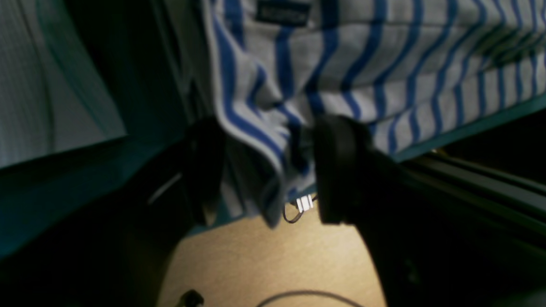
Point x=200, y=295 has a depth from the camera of 104.3 cm.
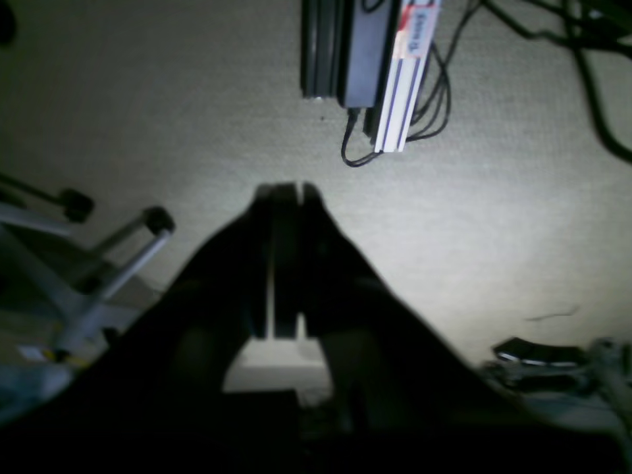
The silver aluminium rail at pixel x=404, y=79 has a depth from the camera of 66.1 cm.
